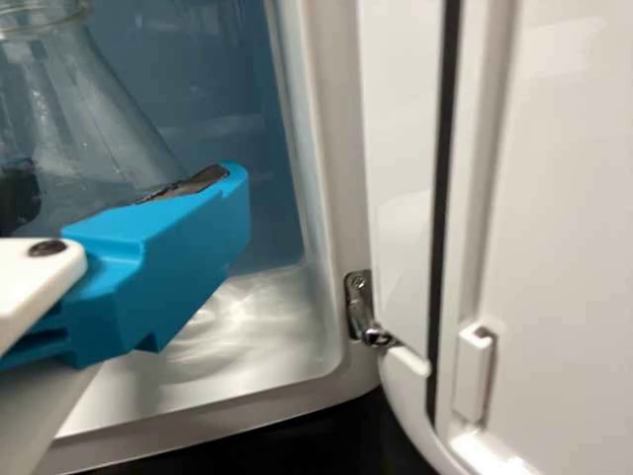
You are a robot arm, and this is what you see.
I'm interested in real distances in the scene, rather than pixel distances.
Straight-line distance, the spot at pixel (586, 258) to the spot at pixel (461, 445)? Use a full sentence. Measured in 3D, the distance from the spot at pixel (586, 258) to the spot at pixel (461, 445) is 9 cm.
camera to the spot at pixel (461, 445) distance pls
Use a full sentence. The z-distance from the camera to the spot at pixel (461, 445) is 15 cm.
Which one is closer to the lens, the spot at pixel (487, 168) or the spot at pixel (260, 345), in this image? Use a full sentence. In this photo, of the spot at pixel (487, 168) and the spot at pixel (260, 345), the one closer to the camera is the spot at pixel (487, 168).
